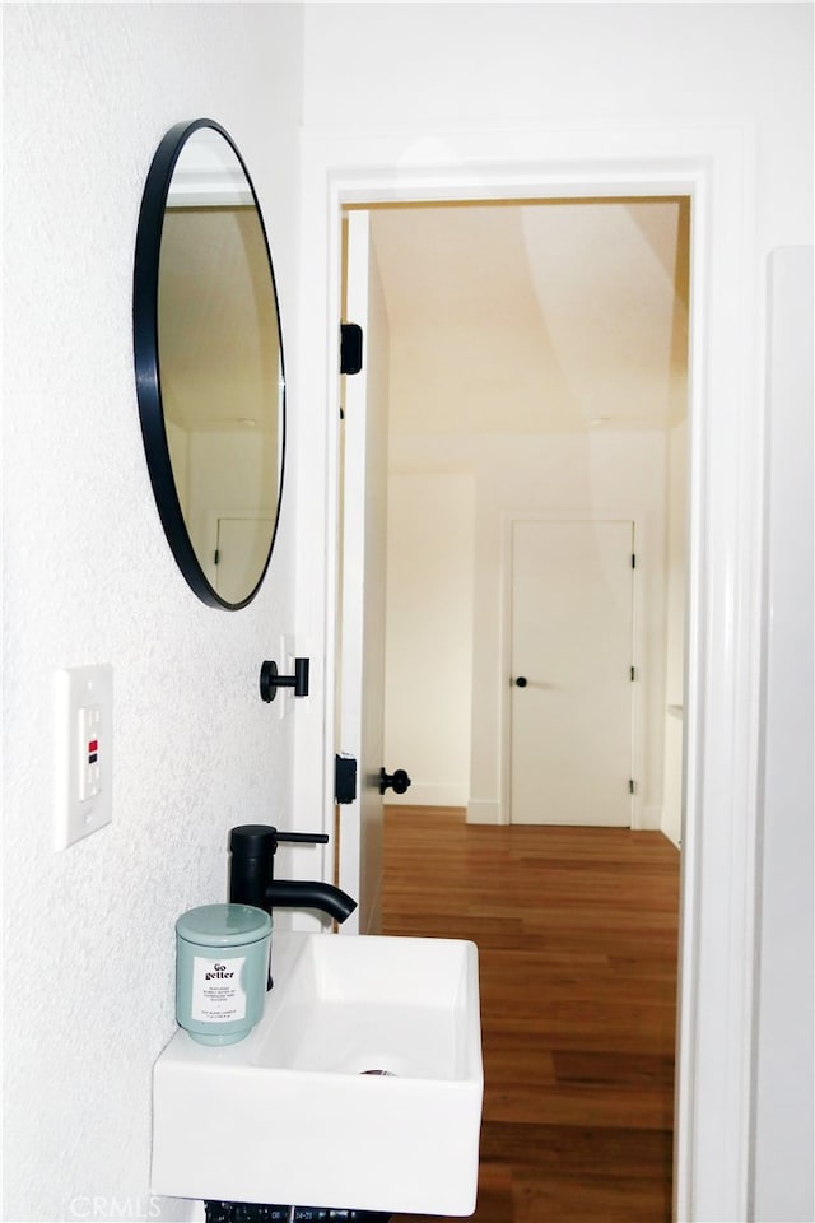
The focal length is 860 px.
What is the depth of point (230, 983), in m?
0.82
